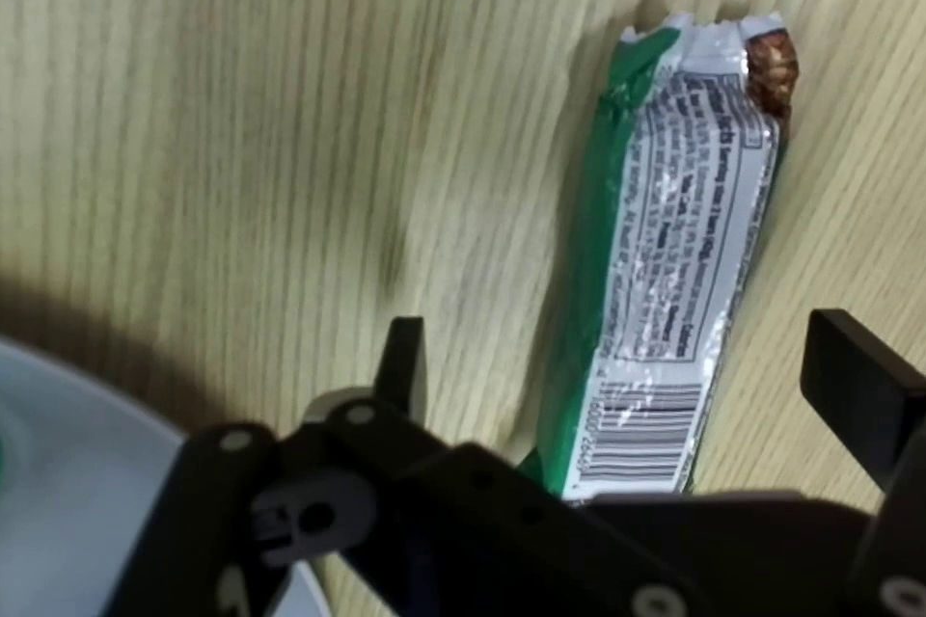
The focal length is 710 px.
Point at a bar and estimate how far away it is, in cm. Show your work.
Pixel: (679, 231)
Endpoints: (570, 239), (747, 271)
Size in the image = √((747 - 570)² + (271 - 239)²) = 180 px
Real size ≈ 4.1 cm
Distance = focal length × real size / size in the image = 710 × 4.1 / 180 = 16.2 cm
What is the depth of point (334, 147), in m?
0.169
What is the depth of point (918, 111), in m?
0.176
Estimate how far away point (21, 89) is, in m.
0.157
